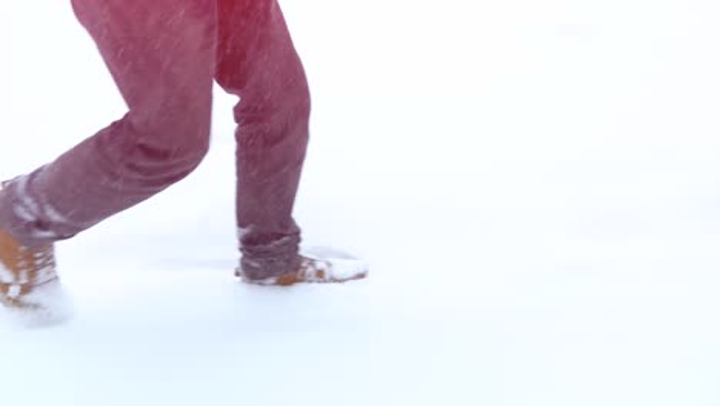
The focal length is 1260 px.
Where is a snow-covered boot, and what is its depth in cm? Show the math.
Location: (317, 269)
Edges: (239, 276), (365, 263)
Size in pixels = √((365 - 239)² + (276 - 263)²) = 127 px
Actual size ≈ 29.0 cm
Distance from the camera = focal length · actual size / size in pixels = 1260 · 29.0 / 127 = 287.7 cm
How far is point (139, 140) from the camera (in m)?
2.418
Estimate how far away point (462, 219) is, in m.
3.226
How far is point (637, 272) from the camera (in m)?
2.876
